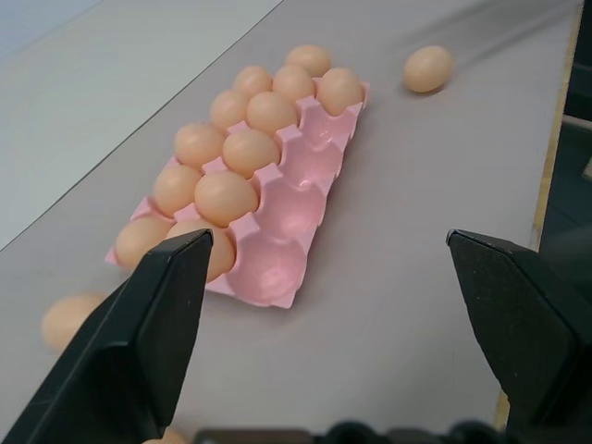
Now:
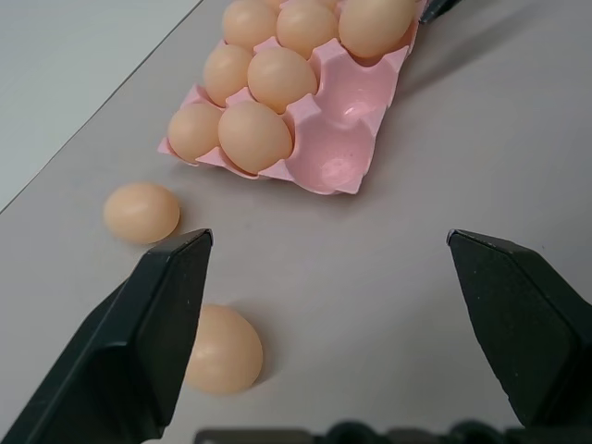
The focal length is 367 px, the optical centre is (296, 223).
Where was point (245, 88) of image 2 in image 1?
[192, 204]
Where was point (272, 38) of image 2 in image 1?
[219, 158]
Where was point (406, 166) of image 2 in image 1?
[336, 278]
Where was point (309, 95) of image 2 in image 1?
[249, 214]
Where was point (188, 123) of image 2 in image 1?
[136, 236]
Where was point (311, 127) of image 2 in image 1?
[250, 243]
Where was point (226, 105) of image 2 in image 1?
[174, 219]
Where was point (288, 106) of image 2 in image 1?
[230, 223]
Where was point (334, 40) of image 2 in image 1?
[272, 164]
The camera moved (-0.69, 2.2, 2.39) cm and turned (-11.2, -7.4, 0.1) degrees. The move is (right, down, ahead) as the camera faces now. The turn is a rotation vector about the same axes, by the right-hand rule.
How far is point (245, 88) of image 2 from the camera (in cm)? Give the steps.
Same point in image 1: (192, 204)
Lens distortion: small
Without the rotation = (192, 204) rotated by (11.2, 7.4, -0.1) degrees = (239, 132)
Disparity in y = 132 - 88 = 44 px
Pixels from centre = 132 - 223 = -91 px
Depth = (focal length * move down - pixels from centre * move ahead) / disparity = (367 * 2.2 - (-91) * 2.39) / 44 = (807.4 - (-217.49)) / 44 = 1024.89 / 44 = 23.3 cm
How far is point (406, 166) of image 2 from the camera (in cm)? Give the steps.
Same point in image 1: (336, 278)
Lens distortion: small
Without the rotation = (336, 278) rotated by (11.2, 7.4, -0.1) degrees = (384, 206)
Disparity in y = 206 - 166 = 40 px
Pixels from centre = 206 - 223 = -17 px
Depth = (focal length * move down - pixels from centre * move ahead) / disparity = (367 * 2.2 - (-17) * 2.39) / 40 = (807.4 - (-40.63)) / 40 = 848.03 / 40 = 21.2 cm
